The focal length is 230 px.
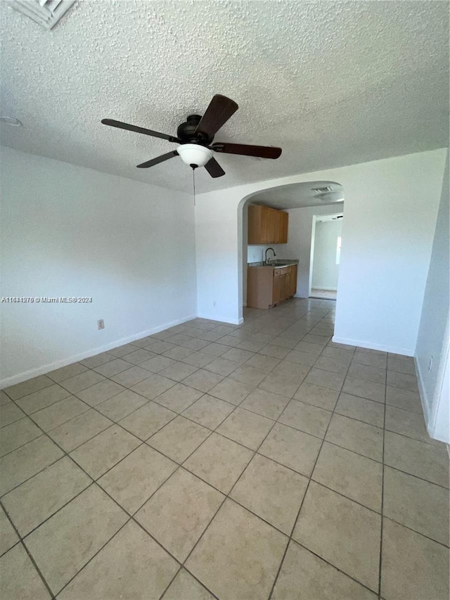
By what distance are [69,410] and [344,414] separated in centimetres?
233

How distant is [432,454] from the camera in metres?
1.49

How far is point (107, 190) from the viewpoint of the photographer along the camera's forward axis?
2.88 m

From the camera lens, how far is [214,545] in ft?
3.42

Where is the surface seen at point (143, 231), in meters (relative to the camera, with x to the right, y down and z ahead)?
(-1.21, -1.02, 3.34)

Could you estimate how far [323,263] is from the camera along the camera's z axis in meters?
7.37

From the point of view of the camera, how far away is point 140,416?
187 centimetres

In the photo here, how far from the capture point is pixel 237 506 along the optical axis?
1194mm

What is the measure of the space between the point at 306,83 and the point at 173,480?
2.51 m

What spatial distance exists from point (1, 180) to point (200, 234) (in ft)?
8.66

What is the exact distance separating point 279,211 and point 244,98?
168 inches

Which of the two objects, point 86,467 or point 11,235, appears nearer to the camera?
point 86,467

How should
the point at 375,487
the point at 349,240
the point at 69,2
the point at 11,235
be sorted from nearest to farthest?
the point at 69,2, the point at 375,487, the point at 11,235, the point at 349,240

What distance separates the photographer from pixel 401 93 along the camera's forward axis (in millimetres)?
1451

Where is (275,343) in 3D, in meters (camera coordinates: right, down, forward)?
(0.72, 0.63, 3.24)

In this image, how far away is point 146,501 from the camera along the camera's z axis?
4.04 ft

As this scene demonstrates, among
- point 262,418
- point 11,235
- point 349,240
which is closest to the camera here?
point 262,418

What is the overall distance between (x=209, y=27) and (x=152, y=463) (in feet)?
7.75

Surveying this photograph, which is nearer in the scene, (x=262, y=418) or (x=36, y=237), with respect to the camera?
(x=262, y=418)

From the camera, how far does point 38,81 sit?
133 cm

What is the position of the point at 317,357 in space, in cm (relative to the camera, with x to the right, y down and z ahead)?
(115, 72, 280)

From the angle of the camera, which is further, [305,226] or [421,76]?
[305,226]

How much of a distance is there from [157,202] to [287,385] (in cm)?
314
